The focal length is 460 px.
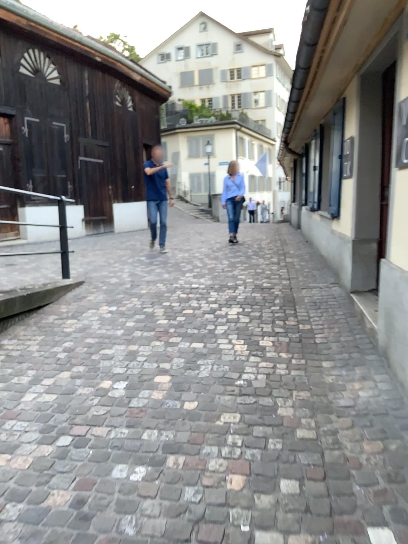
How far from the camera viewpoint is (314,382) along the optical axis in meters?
2.78

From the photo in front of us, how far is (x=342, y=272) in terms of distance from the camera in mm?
4629

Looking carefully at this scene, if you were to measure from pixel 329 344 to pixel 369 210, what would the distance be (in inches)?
55.8

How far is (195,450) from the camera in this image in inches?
85.7

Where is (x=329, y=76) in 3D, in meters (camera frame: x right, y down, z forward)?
(1.20, -1.81, 4.34)

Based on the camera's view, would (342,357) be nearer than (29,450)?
No

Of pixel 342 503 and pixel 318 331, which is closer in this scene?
pixel 342 503

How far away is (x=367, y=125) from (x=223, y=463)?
3.19m

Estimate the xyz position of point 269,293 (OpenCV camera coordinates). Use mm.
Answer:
(708, 289, 4828)

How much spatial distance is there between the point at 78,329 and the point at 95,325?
0.51 ft

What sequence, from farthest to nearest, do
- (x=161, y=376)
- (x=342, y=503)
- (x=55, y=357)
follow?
(x=55, y=357) → (x=161, y=376) → (x=342, y=503)

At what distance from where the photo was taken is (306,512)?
177 cm

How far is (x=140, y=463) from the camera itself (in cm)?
210

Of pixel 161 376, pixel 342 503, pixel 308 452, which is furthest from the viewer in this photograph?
pixel 161 376

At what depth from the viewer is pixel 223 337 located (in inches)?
141

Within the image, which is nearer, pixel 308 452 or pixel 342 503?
pixel 342 503

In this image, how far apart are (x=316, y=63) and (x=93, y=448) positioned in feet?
11.6

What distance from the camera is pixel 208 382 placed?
2.85 meters

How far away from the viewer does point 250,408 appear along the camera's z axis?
8.30 ft

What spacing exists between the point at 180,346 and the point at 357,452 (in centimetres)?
163

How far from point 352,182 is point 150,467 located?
10.3 ft

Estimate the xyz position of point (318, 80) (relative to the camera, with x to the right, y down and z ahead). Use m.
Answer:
(1.16, -1.85, 4.55)

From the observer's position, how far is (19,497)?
6.32 feet
